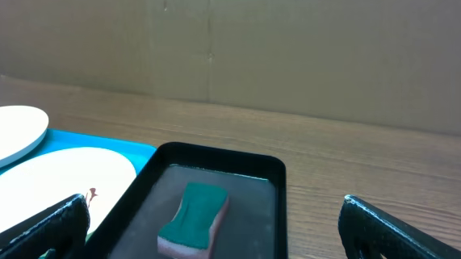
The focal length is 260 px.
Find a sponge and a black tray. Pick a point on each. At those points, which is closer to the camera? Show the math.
Sponge: pixel (186, 236), depth ≈ 26.6 cm
Black tray: pixel (249, 173), depth ≈ 39.2 cm
Comparison: 26.6 < 39.2
Closer: sponge
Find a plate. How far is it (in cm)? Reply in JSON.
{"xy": [91, 171], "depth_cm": 38.3}
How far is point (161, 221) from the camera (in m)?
0.314
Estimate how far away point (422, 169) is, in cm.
42.7
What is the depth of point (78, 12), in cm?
65.0
